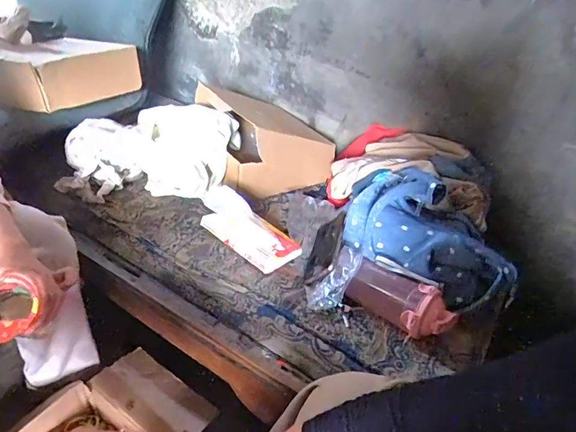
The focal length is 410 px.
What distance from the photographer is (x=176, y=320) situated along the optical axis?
0.725 m

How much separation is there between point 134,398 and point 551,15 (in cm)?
92.5

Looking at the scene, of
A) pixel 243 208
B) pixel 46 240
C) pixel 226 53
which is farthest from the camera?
pixel 226 53

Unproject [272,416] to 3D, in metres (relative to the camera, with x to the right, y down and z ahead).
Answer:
(-0.026, 0.334, 0.691)

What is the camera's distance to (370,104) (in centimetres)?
93.7

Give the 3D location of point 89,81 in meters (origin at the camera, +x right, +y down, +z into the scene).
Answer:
(-0.411, -0.279, 0.857)

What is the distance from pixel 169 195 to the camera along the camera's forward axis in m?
0.856

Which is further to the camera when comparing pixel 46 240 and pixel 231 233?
pixel 231 233

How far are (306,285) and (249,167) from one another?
0.879 ft

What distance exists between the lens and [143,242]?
77.3 centimetres

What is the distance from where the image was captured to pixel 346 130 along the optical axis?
104.0 cm

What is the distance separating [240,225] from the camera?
755 mm

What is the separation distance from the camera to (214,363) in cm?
70.7

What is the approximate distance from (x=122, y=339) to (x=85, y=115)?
0.475 m

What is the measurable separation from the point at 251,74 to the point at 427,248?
0.671m

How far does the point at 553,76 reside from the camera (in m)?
0.764

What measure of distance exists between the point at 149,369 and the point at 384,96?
748 millimetres

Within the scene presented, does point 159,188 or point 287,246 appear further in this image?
point 159,188

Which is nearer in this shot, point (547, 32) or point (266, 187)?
point (547, 32)

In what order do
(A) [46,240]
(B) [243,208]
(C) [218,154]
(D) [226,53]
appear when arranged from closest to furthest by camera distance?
(A) [46,240] → (B) [243,208] → (C) [218,154] → (D) [226,53]

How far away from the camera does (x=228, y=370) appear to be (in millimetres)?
694

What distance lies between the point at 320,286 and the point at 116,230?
1.332 ft

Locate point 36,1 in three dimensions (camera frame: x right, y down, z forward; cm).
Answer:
(-65.2, -55.7, 107.3)
